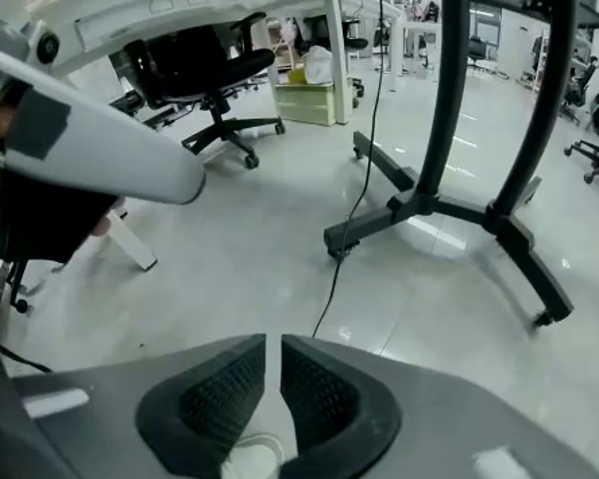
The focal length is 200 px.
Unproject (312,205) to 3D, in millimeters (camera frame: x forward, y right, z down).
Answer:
(635, 41, -106)

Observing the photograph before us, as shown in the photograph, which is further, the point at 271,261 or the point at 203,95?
the point at 203,95

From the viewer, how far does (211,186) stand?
0.78m

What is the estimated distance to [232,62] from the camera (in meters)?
0.60

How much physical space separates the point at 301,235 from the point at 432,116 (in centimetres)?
132.7

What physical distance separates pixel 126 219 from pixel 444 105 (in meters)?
1.12

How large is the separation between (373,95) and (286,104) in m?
0.93

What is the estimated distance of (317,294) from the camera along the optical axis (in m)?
0.44

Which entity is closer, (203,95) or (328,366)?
(328,366)

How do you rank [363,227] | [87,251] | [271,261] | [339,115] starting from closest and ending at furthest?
[363,227]
[271,261]
[87,251]
[339,115]

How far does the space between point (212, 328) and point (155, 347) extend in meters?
0.15

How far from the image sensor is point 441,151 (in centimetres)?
36.2

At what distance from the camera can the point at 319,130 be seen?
1050mm

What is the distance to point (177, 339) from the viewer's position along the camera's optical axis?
0.38m

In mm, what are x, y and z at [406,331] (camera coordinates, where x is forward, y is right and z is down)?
(367, 215, 180)

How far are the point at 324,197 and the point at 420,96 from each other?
5.765 feet

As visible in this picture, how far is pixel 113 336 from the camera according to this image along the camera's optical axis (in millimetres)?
374

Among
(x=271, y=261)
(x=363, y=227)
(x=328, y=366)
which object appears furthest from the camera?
(x=271, y=261)

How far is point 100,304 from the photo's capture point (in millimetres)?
436

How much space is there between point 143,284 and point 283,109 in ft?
4.10

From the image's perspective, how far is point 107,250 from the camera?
1.928 feet

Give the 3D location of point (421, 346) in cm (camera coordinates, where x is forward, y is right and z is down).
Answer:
(34.3, 23.9, 20.3)

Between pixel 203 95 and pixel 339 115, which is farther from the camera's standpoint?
pixel 339 115
